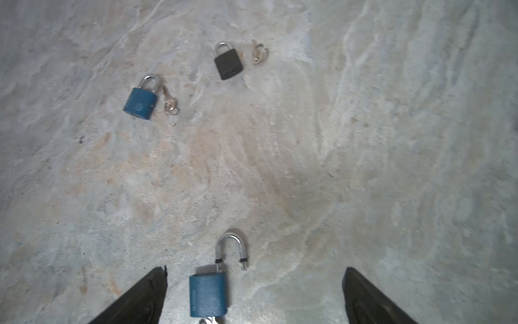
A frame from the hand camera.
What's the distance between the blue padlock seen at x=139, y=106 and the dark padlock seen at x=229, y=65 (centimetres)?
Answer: Approximately 13 centimetres.
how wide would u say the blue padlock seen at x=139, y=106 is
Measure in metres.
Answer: Approximately 0.04 metres.
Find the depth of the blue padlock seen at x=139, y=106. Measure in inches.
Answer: Approximately 10 inches.
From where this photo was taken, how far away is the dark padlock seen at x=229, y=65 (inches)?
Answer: Approximately 9 inches.
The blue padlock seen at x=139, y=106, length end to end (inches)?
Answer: Approximately 3 inches.
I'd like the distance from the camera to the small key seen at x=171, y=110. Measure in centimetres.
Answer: Approximately 25 centimetres.
